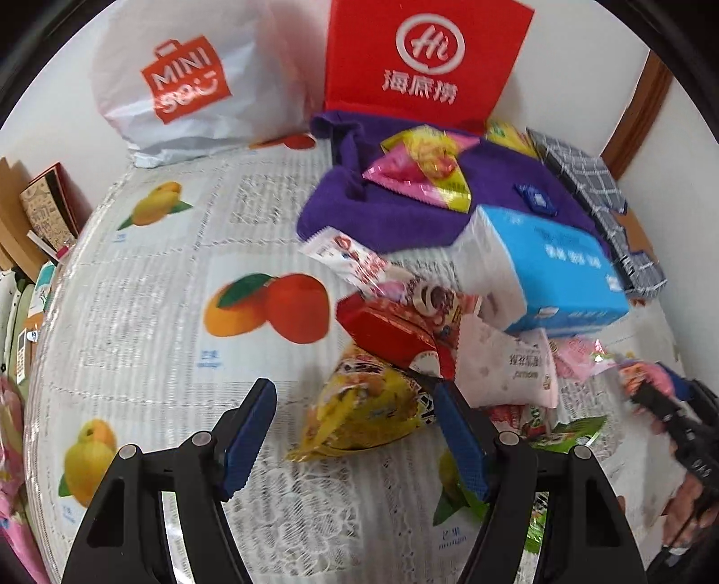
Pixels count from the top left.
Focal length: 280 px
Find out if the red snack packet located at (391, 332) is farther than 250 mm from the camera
Nope
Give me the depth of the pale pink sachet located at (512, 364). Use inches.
5.1 in
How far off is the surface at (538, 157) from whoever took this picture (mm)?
341 mm
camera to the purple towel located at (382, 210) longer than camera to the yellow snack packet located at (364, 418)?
Yep
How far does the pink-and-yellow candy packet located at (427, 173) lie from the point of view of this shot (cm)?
21.5 cm
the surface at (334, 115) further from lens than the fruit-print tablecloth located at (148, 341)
Yep
